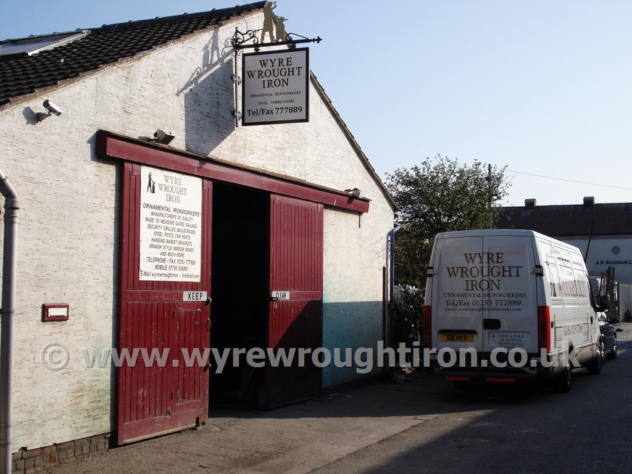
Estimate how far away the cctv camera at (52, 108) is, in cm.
703.5
